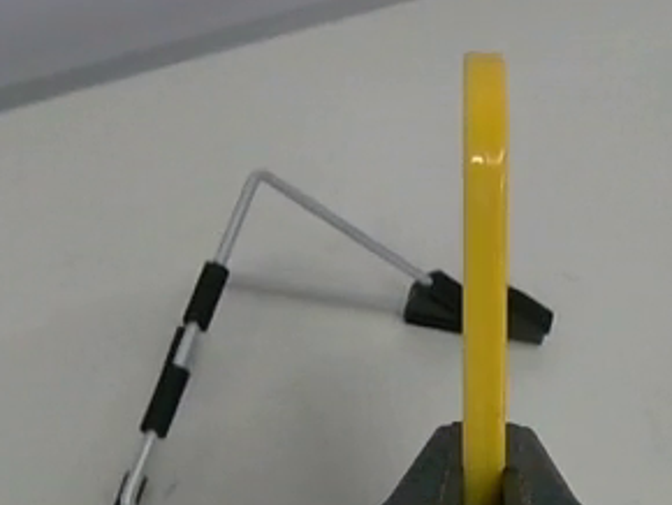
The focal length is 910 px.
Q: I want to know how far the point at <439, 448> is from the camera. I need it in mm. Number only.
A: 130
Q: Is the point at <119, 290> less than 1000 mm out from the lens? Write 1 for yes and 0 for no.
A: 1
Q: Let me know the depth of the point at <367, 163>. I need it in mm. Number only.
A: 523
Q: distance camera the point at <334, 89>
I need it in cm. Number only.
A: 55.5
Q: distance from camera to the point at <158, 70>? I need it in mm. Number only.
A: 577
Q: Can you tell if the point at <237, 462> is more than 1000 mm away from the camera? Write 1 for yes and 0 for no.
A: 0
